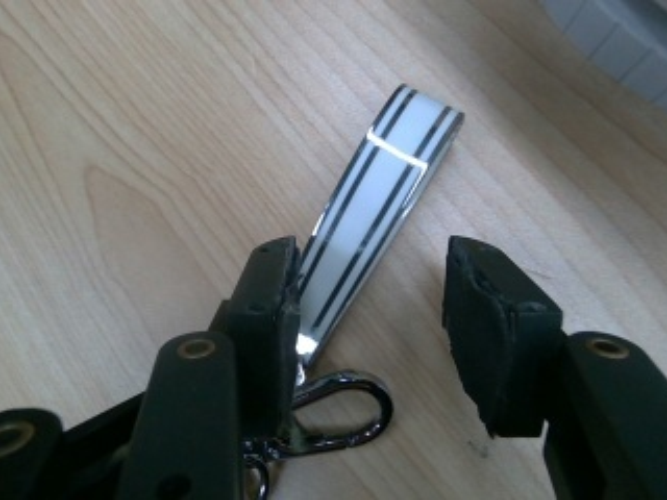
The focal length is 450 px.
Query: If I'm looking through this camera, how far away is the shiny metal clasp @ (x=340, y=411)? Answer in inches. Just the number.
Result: 4.5
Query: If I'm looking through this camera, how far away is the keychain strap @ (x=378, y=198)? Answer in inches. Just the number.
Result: 4.1
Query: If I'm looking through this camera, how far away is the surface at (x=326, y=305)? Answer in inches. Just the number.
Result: 4.2
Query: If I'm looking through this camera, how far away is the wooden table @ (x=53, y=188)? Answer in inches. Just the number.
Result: 5.3
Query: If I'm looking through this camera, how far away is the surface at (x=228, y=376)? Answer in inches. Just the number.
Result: 2.5
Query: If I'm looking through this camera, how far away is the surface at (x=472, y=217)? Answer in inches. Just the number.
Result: 4.7
